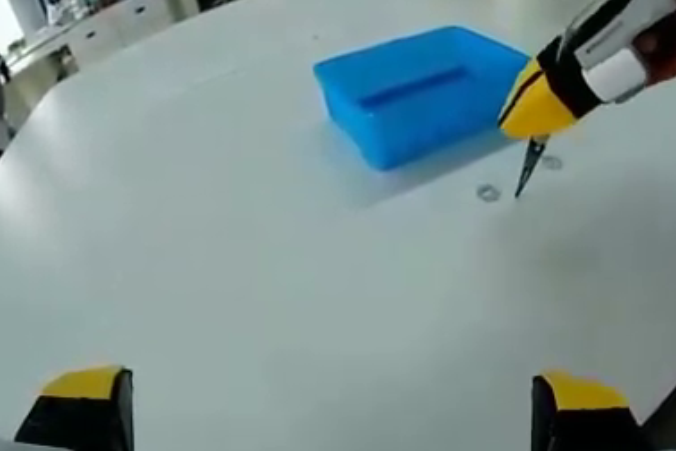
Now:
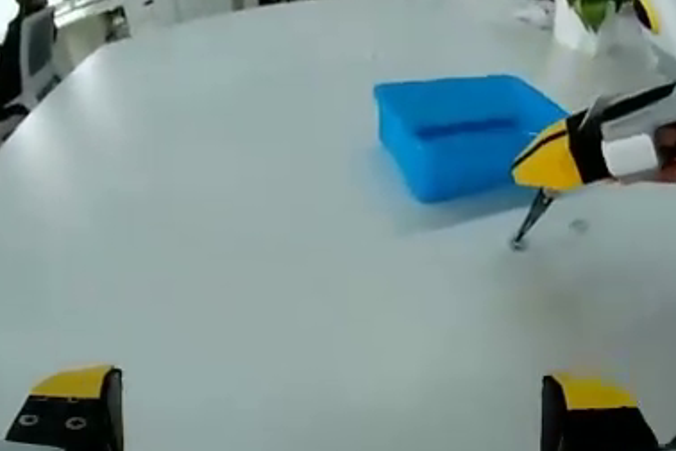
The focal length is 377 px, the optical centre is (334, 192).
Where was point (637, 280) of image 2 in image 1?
[624, 205]
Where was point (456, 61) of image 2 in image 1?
[399, 25]
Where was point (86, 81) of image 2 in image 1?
[46, 120]
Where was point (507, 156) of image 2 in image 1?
[464, 108]
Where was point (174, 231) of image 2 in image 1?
[142, 254]
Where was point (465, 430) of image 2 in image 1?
[470, 399]
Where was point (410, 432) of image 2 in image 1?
[411, 412]
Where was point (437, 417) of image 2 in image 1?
[437, 391]
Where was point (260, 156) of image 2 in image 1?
[214, 161]
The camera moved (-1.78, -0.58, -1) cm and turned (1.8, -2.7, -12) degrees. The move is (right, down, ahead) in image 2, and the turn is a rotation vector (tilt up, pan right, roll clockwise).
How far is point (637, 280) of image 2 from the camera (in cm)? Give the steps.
Same point in image 1: (624, 205)
Lens distortion: too large to triangulate
Depth by eye ~ 21.4 cm
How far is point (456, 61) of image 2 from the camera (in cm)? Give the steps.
Same point in image 1: (399, 25)
Lens distortion: too large to triangulate
Depth by eye ~ 54.4 cm
